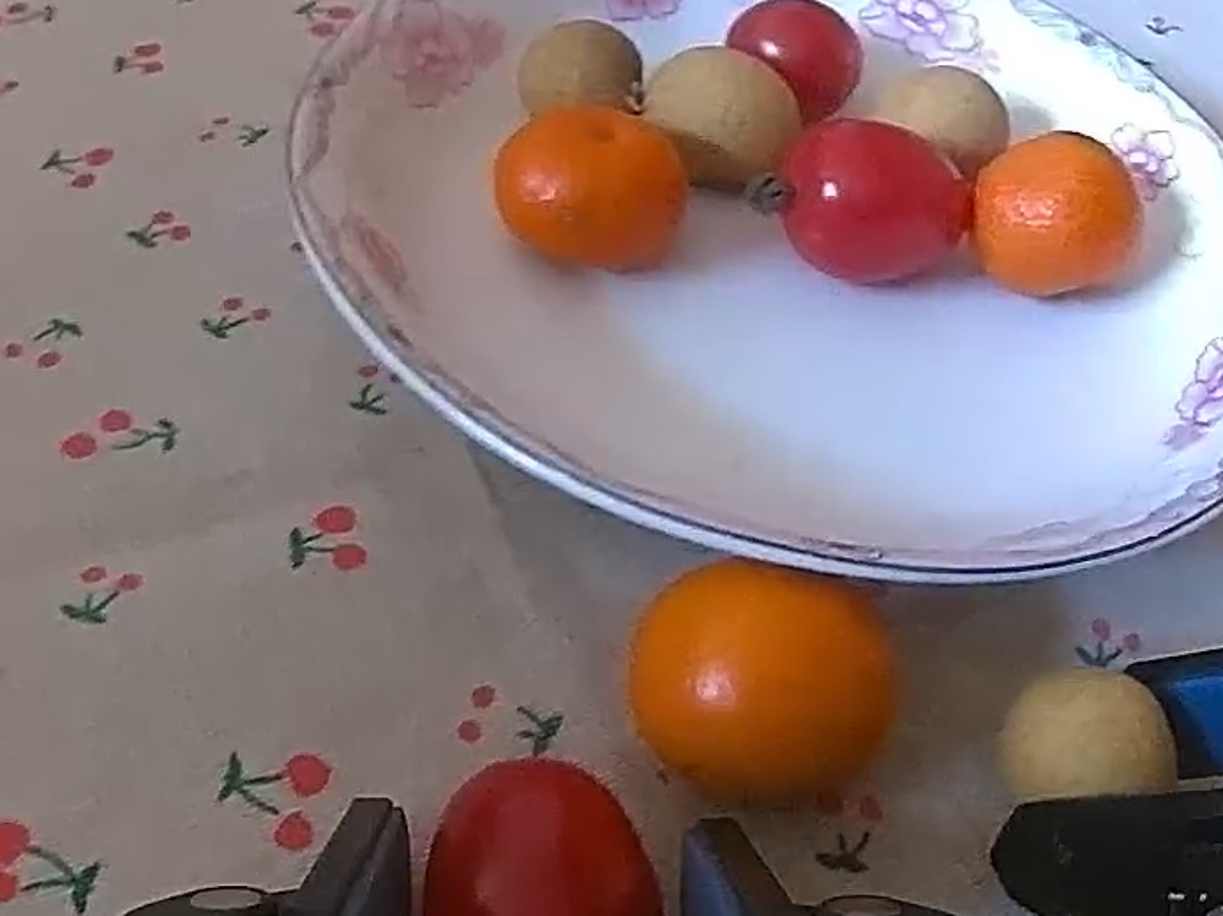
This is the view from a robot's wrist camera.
Suppose you tipped the photo onto its side so its top edge faced right. Which of the red tomato seen at (542, 915) or the orange fruit seen at (757, 676) would sit nearer the left edge?
Answer:
the red tomato
A lid slides in horizontally and hides the orange fruit seen at (757, 676) only after hiding the red tomato seen at (542, 915). From which side of the image does it enter: right or left?
Answer:
left
From the camera's view, is the claim 'the red tomato seen at (542, 915) is not right of the orange fruit seen at (757, 676)' mistaken?
Answer:
no
